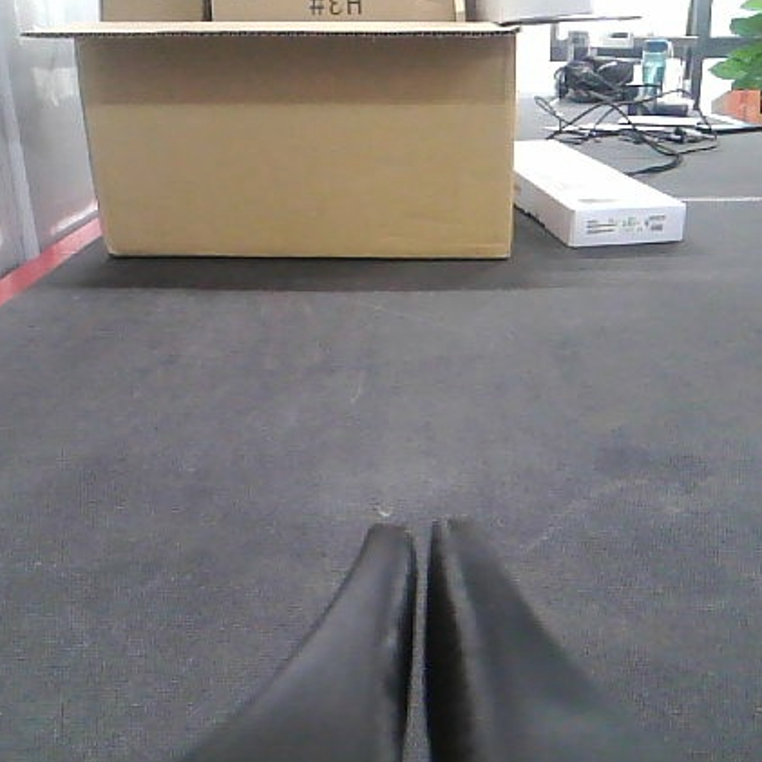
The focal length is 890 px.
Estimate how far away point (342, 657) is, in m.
0.083
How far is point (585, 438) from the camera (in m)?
0.573
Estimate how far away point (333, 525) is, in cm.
47.6
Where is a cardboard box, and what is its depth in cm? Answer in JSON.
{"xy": [248, 140], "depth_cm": 95.1}
